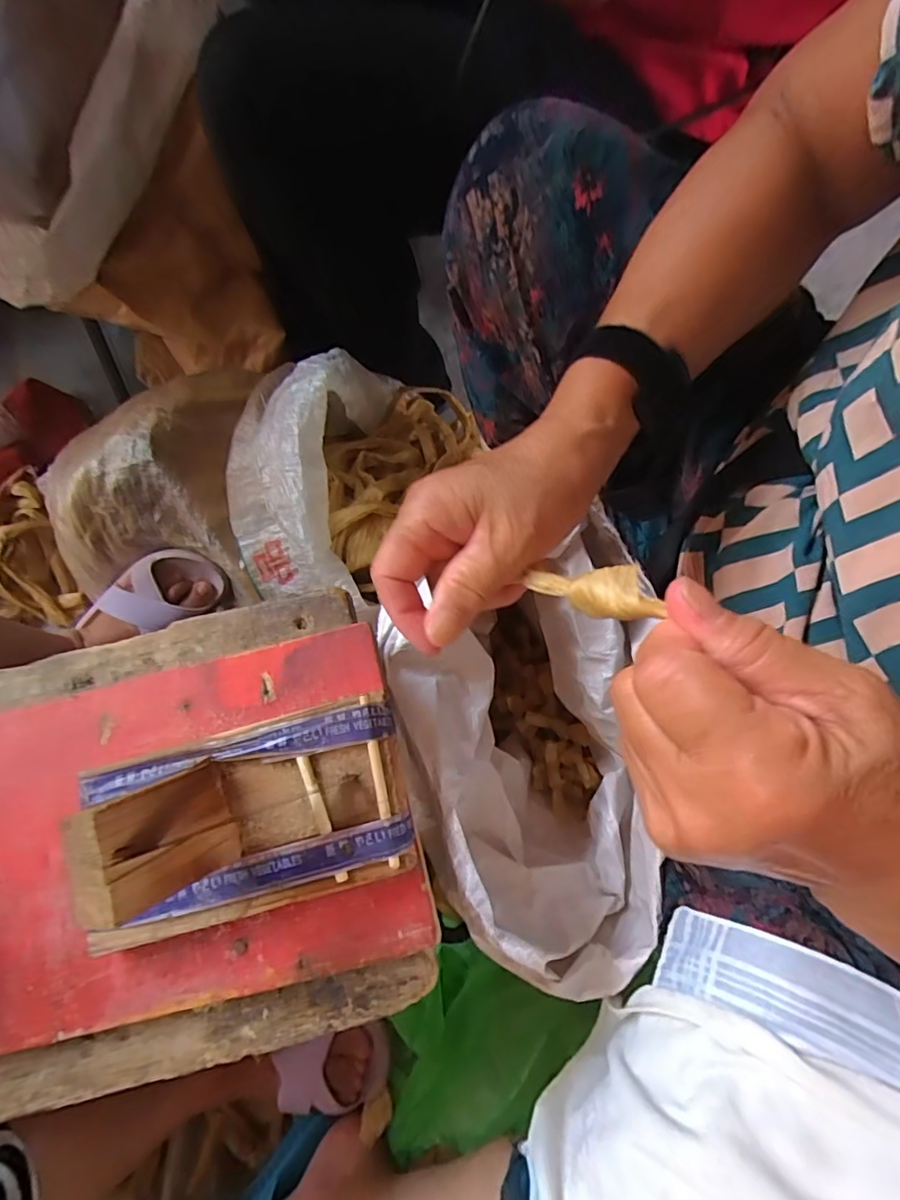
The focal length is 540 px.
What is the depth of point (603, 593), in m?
0.21
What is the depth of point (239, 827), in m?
0.20
